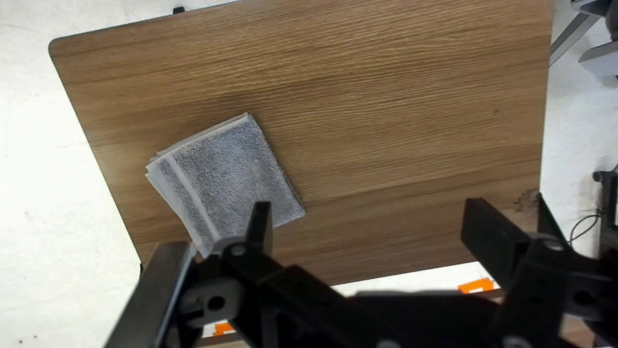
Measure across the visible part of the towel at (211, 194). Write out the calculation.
Real size: about 16.0 cm
Opposite edges: (176, 213), (276, 160)
Size in the image = sqrt((276 - 176)^2 + (213 - 160)^2) = 113 px
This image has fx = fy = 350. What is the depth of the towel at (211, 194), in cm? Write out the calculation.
Distance from the camera = focal length * real size / size in the image = 350 * 16.0 / 113 = 49.6 cm
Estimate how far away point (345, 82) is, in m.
0.454
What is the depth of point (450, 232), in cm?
54.0
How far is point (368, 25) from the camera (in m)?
0.430
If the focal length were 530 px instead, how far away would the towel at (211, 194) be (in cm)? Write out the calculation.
Distance from the camera = focal length * real size / size in the image = 530 * 16.0 / 113 = 75.0 cm
